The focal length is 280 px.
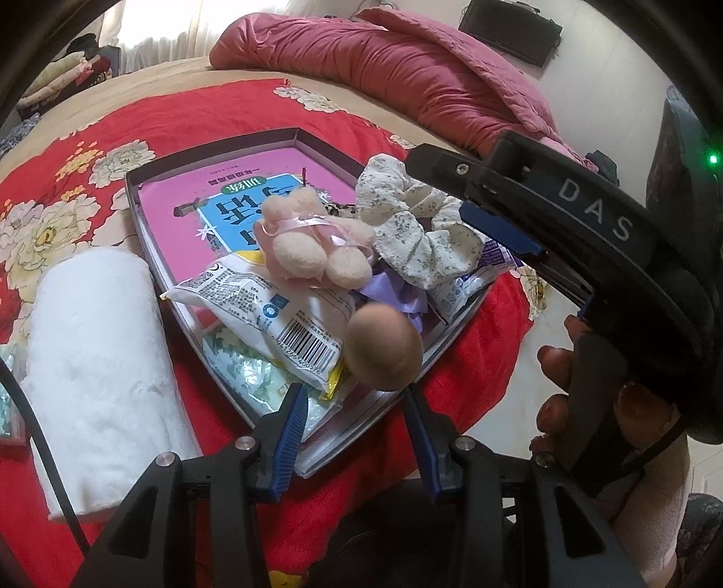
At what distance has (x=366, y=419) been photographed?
0.434 feet

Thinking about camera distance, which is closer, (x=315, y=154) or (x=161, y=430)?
(x=161, y=430)

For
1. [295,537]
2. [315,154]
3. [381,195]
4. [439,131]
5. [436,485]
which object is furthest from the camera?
[439,131]

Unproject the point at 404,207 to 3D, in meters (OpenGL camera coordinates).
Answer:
(0.030, 0.069, -0.167)

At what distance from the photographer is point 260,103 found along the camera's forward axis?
1.293 feet

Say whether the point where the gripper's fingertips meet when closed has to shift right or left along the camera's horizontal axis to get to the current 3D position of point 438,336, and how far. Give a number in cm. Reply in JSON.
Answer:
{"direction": "right", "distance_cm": 5.7}

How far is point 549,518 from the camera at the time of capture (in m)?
0.04

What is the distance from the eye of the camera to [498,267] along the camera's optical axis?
0.673 feet

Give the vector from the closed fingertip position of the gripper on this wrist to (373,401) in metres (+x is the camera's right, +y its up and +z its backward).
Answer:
(0.009, -0.011, -0.015)

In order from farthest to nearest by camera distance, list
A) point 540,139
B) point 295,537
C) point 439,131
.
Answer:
1. point 439,131
2. point 540,139
3. point 295,537

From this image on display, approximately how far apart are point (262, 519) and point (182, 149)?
0.33 meters

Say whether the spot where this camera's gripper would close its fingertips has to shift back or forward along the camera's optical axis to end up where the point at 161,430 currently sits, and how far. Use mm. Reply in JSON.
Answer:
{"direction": "back", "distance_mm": 57}

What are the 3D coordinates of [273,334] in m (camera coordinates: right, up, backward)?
(-0.039, -0.008, -0.125)

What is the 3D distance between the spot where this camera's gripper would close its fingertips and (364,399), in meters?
0.02

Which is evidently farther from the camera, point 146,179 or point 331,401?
point 146,179

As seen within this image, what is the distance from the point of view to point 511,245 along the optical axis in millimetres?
137

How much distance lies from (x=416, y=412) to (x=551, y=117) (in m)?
0.70

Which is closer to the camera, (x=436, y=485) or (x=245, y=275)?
(x=436, y=485)

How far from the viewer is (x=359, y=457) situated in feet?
0.48

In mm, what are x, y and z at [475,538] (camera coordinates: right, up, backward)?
(26, -48, -42)

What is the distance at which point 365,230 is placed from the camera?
0.509 feet

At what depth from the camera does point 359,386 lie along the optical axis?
151 millimetres

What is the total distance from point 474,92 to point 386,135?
284 mm

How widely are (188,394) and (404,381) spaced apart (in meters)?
0.12

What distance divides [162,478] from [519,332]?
0.31 meters

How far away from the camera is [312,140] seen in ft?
0.94

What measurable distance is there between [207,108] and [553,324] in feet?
4.69
